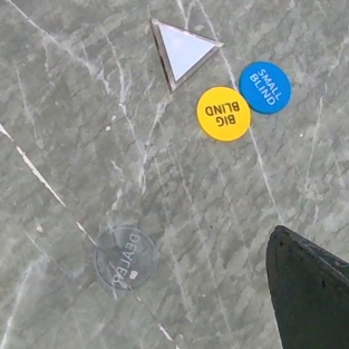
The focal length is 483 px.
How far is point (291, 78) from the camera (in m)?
0.456
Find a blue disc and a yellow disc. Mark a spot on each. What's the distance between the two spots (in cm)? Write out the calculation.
Blue disc: at (264, 87), depth ≈ 44.0 cm
Yellow disc: at (222, 113), depth ≈ 42.5 cm
Gap across the image ≈ 4.9 cm
Depth gap = 44.0 - 42.5 = 1.5 cm
Straight-line distance = √(gap across the image² + depth gap²) = √(4.9² + 1.5²) = 5.1 cm
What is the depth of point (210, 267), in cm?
39.8
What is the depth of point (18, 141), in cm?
38.5
